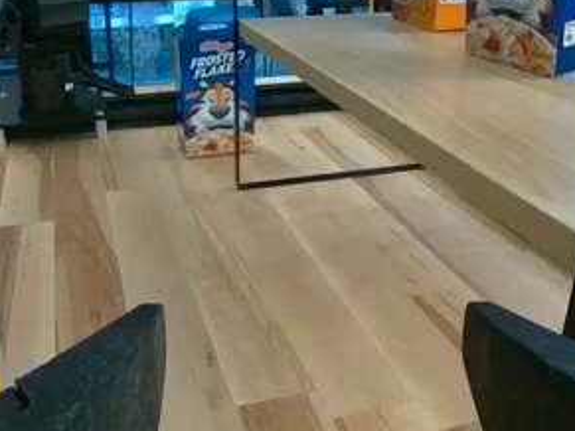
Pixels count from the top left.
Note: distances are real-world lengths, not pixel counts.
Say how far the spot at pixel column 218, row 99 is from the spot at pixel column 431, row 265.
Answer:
approx. 285 millimetres
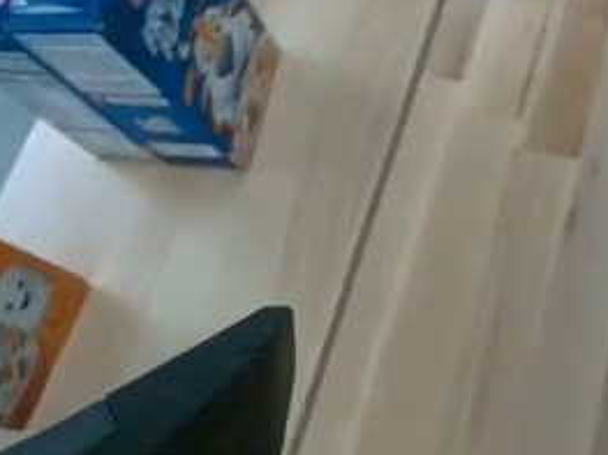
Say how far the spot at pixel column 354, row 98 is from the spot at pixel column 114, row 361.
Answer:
approx. 164 millimetres
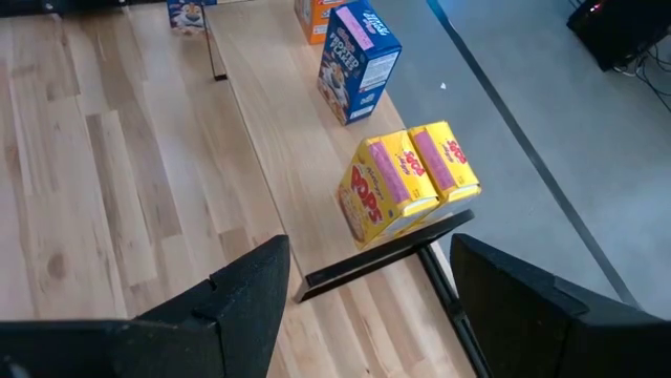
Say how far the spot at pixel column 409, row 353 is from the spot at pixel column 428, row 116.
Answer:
approx. 1494 millimetres
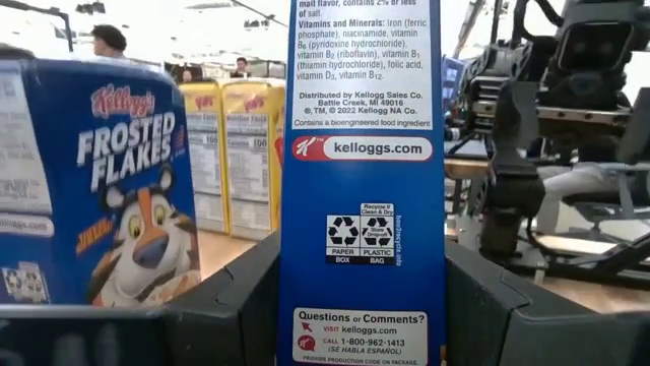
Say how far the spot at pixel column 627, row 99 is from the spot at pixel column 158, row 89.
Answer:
approx. 359 millimetres
